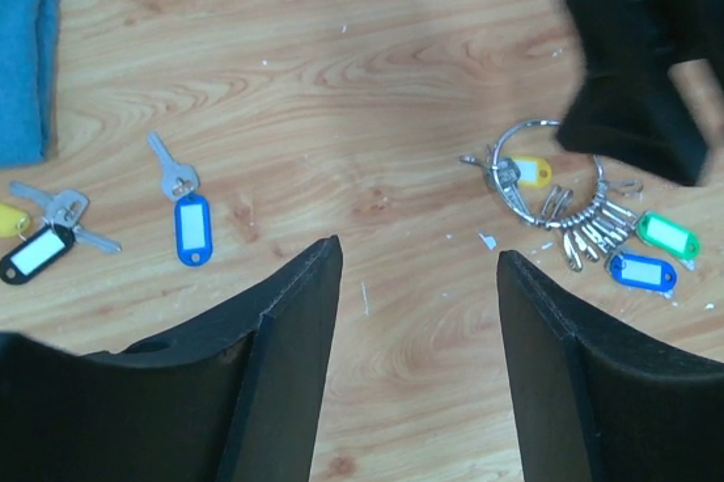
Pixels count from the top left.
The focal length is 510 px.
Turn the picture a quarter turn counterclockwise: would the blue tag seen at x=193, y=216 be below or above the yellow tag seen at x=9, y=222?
above

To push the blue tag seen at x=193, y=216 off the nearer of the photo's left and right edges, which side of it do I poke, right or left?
right

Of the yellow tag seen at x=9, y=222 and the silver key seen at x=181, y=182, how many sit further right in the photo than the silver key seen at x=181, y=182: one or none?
none

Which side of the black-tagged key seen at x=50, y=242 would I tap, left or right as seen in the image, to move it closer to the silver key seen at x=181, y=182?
left

